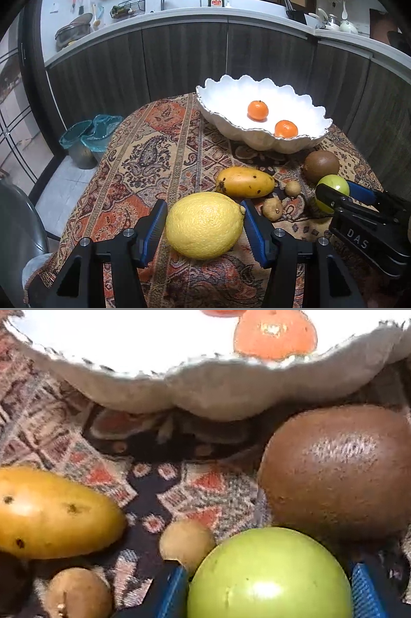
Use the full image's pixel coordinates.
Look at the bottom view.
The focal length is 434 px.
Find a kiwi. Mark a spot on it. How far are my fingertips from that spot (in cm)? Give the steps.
Where the fingertips would meet: pixel (273, 575), depth ≈ 12.9 cm
Kiwi: pixel (344, 471), depth ≈ 14.2 cm
Ahead = object depth − fingertip depth = 14.2 − 12.9 = 1.3 cm
Right of the fingertips ≈ 2.4 cm
Down from the fingertips ≈ -3.1 cm
Distance = √(ahead² + right² + down²) = √(1.3² + 2.4² + (-3.1)²) = 4.1 cm
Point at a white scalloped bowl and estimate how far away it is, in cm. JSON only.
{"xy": [137, 310], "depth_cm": 29.3}
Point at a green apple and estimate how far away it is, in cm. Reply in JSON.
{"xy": [268, 606], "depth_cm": 9.8}
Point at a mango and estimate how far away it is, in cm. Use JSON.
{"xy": [40, 511], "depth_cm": 14.6}
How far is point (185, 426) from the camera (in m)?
0.22
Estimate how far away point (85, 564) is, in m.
0.17
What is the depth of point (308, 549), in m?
0.11
